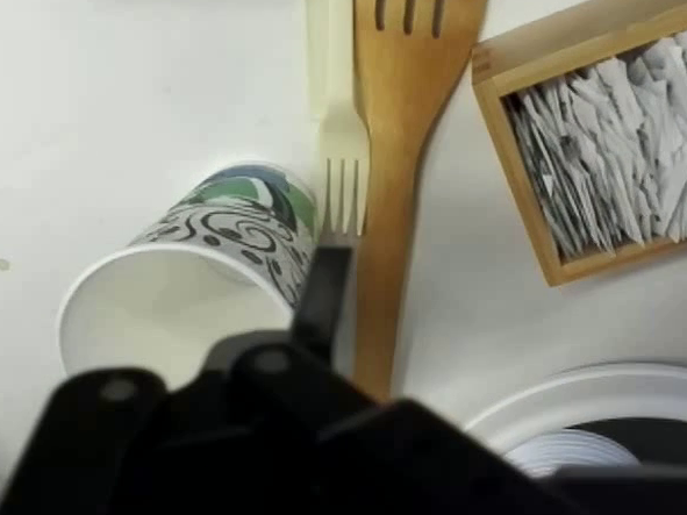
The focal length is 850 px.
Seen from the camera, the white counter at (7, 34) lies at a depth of 38.0 cm.
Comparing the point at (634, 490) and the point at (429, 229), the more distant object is the point at (429, 229).
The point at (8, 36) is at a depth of 38.1 cm.
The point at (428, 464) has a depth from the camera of 9.0 cm.
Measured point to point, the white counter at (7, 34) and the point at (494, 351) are 26.4 cm apart.
